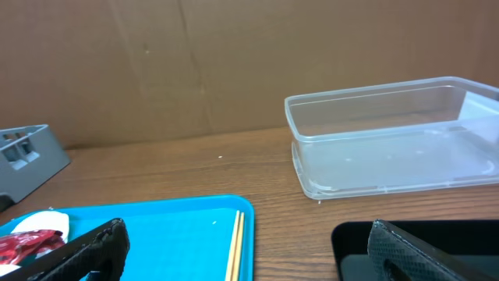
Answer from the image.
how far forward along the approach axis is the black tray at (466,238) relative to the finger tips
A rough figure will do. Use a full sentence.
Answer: The fingertips would draw even with the black tray at (466,238) after a forward move of 12 centimetres.
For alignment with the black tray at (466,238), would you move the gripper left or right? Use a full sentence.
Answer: With respect to the fingers, the black tray at (466,238) is located on the right.
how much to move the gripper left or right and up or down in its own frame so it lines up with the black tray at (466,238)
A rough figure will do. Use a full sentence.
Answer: The in-plane displacement from the gripper axis to the black tray at (466,238) amounts to 22 centimetres to the right and 12 centimetres down.
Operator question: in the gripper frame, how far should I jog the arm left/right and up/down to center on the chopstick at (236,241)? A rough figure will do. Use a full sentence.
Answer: The sideways and vertical offset from the gripper's axis to the chopstick at (236,241) is 1 centimetre to the left and 18 centimetres down.
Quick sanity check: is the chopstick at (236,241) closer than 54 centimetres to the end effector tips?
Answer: yes
